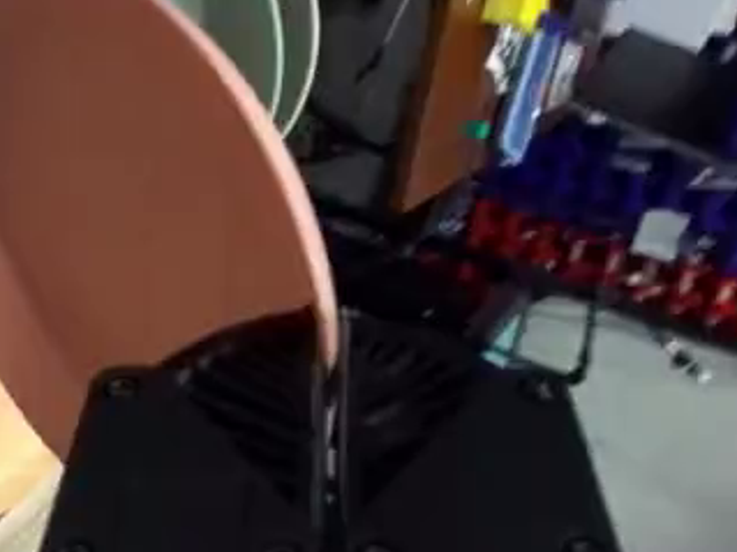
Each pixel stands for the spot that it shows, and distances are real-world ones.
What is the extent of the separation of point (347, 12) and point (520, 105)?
1.083 m

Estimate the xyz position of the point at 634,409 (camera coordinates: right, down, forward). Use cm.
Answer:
(77.5, 39.3, 253.5)

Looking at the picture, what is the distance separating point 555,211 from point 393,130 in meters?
1.075

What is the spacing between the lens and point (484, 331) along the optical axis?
7.455 ft

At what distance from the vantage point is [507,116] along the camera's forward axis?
185.3 cm

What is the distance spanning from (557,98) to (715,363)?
85.5cm

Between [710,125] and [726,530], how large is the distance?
115.9 centimetres

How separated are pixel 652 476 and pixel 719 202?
4.888 ft

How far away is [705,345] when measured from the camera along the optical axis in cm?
240.0

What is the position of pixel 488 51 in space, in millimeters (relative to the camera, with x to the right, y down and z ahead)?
(226, -428, 1621)

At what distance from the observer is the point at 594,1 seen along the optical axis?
236.6cm

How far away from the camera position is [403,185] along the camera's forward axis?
1444mm

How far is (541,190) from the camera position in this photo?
4.148m

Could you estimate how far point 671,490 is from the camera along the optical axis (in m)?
2.546

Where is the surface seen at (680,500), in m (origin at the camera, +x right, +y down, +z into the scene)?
(0.909, 0.657, 2.542)

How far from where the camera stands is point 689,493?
2.523 m

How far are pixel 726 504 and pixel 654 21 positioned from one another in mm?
1802

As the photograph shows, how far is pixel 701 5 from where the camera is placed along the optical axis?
3.197 m

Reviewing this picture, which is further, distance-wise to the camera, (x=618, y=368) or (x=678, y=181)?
(x=678, y=181)
